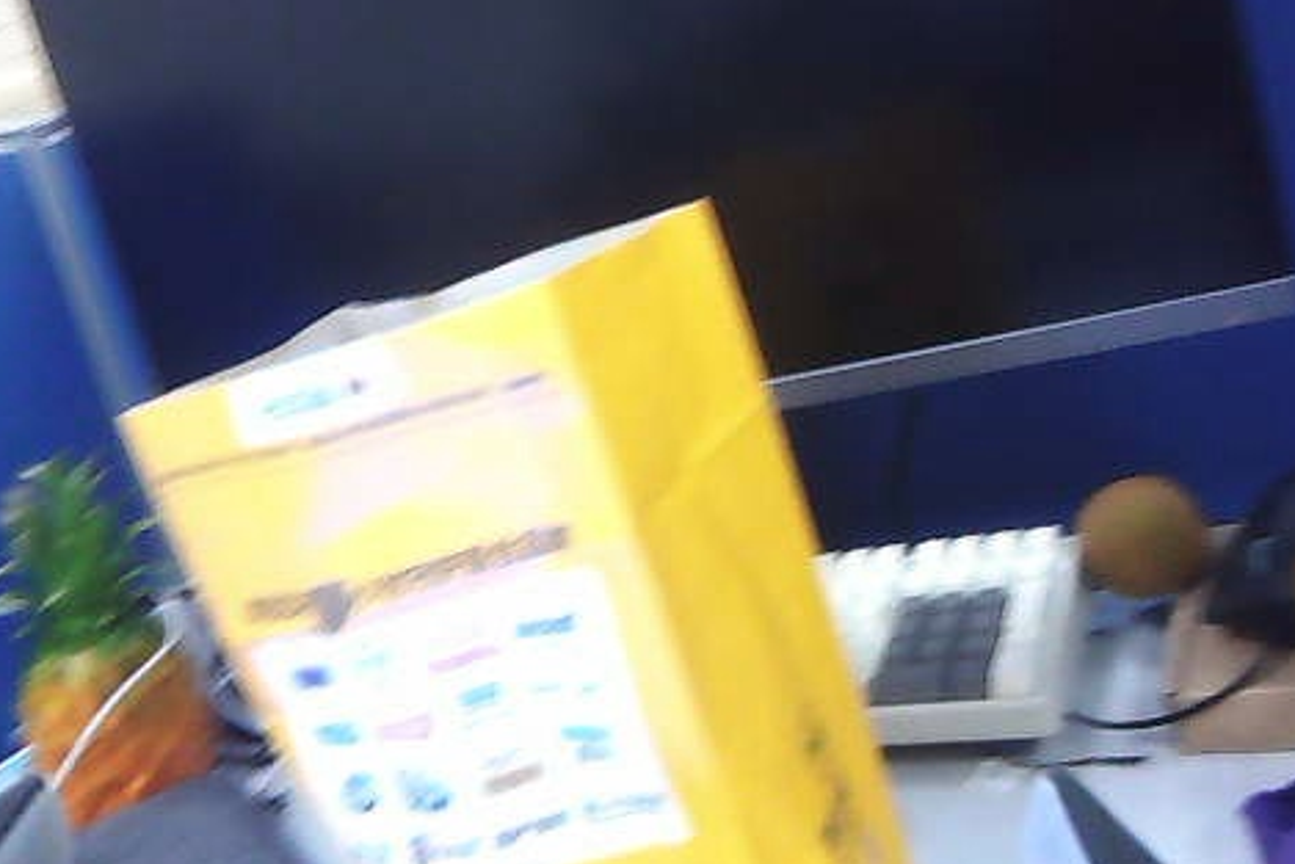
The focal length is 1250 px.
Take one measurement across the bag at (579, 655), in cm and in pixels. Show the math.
Real size ≈ 17.4 cm
Edge pixels: (280, 746), (814, 585)
Apparent size = sqrt((814 - 280)^2 + (746 - 585)^2) = 558 px
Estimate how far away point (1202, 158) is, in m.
0.512
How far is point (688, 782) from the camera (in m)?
0.346
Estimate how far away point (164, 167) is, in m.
0.723
